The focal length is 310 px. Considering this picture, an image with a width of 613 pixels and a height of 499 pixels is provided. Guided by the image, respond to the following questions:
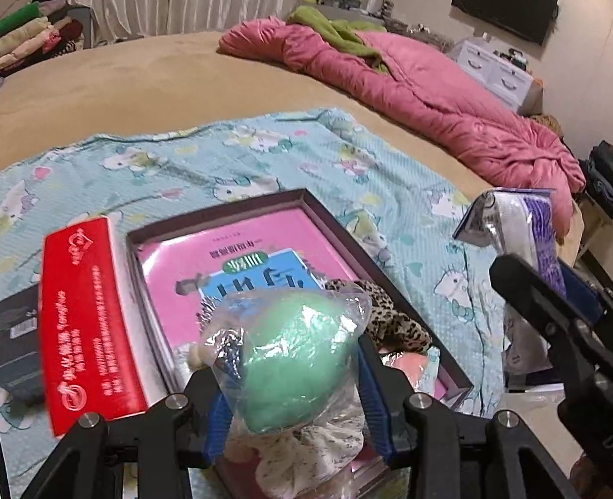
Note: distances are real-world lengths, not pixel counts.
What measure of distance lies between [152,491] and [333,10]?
3.281 metres

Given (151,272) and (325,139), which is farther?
(325,139)

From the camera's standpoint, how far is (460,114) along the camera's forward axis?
2.139 ft

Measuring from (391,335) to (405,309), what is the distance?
6.3cm

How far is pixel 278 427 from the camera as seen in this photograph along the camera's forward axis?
0.306 feet

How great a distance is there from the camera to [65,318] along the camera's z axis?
151mm

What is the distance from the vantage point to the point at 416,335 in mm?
232

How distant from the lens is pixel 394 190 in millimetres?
465

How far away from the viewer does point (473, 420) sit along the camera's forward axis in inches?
2.67

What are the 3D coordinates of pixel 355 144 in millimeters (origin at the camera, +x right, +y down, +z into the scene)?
(95, -202, 555)

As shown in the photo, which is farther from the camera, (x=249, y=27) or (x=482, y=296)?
(x=249, y=27)

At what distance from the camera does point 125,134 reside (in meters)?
0.459

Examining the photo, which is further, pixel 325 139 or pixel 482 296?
pixel 325 139

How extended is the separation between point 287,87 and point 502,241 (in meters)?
0.785

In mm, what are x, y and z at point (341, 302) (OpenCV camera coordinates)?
(14, 20, 115)

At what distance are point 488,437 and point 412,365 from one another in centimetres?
17.1

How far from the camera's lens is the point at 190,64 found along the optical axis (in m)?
0.815
